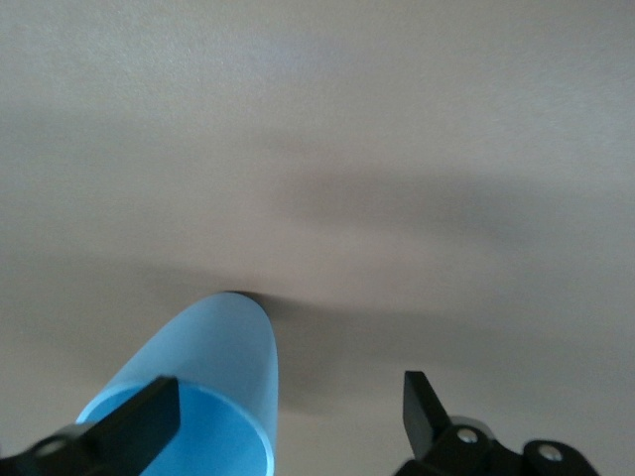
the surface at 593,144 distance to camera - 210 mm.
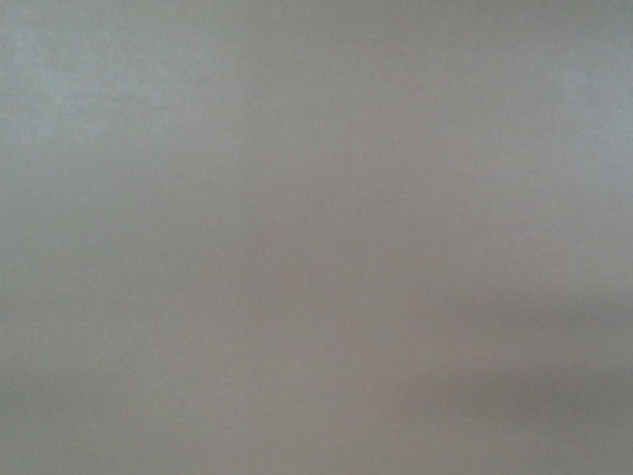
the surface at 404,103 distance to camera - 565 mm.
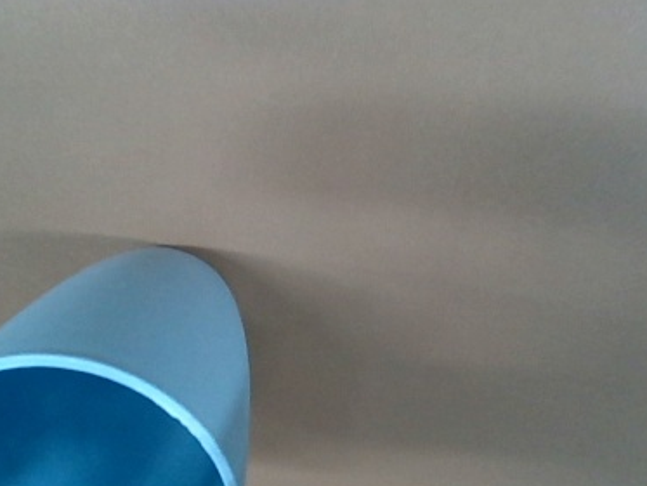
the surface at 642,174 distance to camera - 223 mm.
